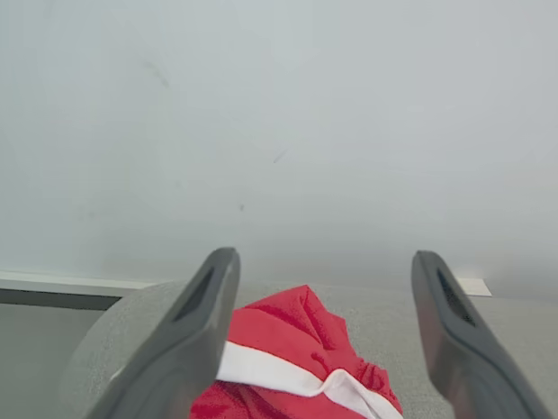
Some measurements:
I need the depth offset of the spot at (86, 183) relative to the spot at (456, 42), please.

0.11 metres

I need the depth offset of the spot at (496, 132) relative to the spot at (256, 13), please.

0.07 metres

Need depth of the spot at (255, 135) from the camera.

0.54 metres

Find the depth of the spot at (298, 82).

0.50 metres

What distance is the spot at (409, 39) from the camera at?

0.47 metres

Distance from the spot at (256, 13) to the spot at (86, 183)?

0.30 metres

Length of the straight line joining the spot at (255, 135) and the spot at (409, 39)?

0.20 metres

